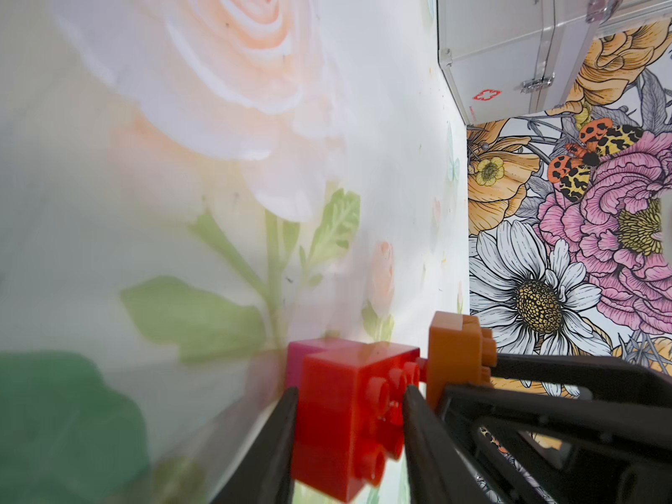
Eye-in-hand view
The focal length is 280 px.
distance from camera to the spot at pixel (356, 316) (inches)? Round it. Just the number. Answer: 6
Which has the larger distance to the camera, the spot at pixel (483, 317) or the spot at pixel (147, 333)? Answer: spot at pixel (483, 317)
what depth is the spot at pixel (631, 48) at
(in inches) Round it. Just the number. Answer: 19
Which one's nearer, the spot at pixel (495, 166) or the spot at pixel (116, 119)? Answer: spot at pixel (116, 119)
